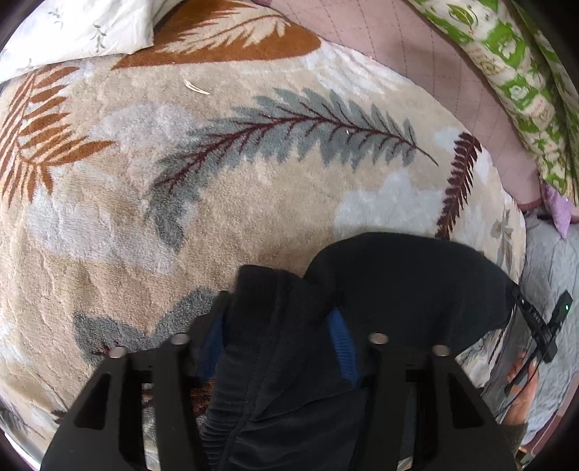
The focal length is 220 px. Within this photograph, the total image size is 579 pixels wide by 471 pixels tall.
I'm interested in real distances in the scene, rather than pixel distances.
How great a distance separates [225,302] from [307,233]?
2.46 inches

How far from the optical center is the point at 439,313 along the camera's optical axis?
0.156m

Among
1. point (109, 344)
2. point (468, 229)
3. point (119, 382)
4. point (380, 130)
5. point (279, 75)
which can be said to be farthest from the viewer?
point (468, 229)

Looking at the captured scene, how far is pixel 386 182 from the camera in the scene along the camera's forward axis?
0.155 m

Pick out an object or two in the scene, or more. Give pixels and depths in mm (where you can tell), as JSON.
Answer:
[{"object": "white pillow", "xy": [72, 32]}, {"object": "leaf-patterned plush blanket", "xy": [216, 180], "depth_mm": 120}]

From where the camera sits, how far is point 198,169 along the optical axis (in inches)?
4.58

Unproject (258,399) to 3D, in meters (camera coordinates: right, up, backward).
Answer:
(-0.012, -0.093, -0.105)

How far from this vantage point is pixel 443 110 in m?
0.180

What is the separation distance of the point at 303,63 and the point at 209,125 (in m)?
0.098

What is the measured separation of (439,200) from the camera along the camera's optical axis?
0.176m

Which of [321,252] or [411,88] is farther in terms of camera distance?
[411,88]

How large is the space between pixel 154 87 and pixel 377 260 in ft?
0.634

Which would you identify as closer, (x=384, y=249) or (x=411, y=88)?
(x=384, y=249)

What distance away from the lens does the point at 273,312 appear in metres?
0.112

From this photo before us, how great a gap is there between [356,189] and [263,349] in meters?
0.118

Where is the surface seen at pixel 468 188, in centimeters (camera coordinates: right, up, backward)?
(23.7, 6.2, -20.0)

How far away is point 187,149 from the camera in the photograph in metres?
0.114

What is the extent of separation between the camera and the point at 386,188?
155mm
